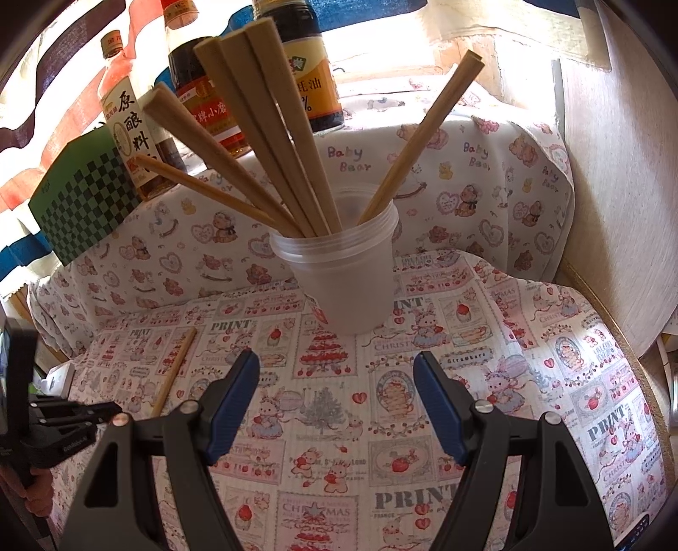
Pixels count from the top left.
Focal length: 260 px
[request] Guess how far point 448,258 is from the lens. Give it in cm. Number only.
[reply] 26.6
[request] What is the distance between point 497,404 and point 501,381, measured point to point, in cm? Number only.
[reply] 1.8
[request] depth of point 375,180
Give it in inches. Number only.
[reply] 8.8
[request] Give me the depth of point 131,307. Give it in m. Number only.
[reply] 0.325
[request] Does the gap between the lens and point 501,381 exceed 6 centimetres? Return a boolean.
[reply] True
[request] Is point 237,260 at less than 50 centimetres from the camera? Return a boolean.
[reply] True
